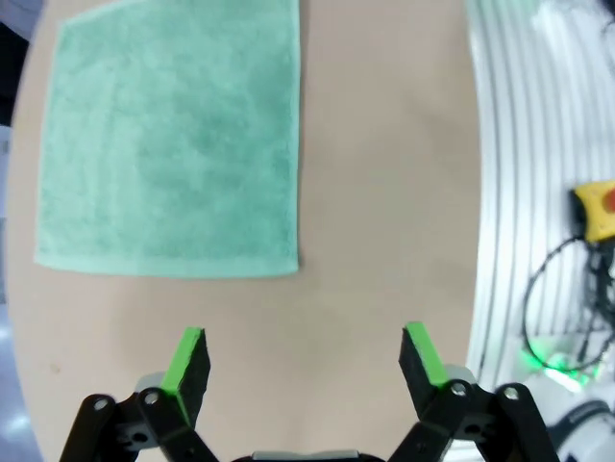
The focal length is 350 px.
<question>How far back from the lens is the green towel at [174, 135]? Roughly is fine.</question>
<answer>33 cm</answer>
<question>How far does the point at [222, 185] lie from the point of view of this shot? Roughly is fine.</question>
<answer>32 cm</answer>
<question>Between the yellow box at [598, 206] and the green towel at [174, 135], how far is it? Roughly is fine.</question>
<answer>54 cm</answer>
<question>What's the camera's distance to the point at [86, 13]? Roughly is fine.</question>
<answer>34 cm</answer>
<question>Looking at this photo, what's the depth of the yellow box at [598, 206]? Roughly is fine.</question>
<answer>36 cm</answer>
